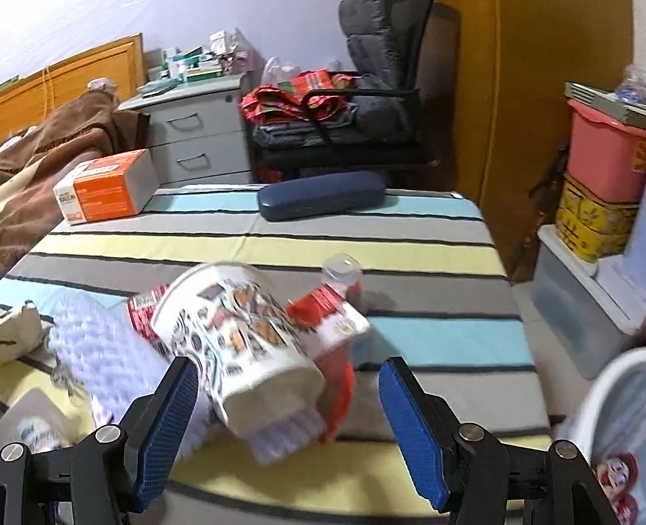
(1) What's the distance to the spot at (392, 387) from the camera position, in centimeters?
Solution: Roughly 10.3 cm.
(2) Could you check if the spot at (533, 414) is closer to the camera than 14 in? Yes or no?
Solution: Yes
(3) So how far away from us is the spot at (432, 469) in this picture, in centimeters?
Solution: The spot at (432, 469) sits about 6.9 cm away.
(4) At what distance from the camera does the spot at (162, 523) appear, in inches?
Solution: Maybe 5.3 in.
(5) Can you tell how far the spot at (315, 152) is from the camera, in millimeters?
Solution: That's 849 mm.
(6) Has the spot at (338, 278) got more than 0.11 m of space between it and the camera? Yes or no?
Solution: Yes
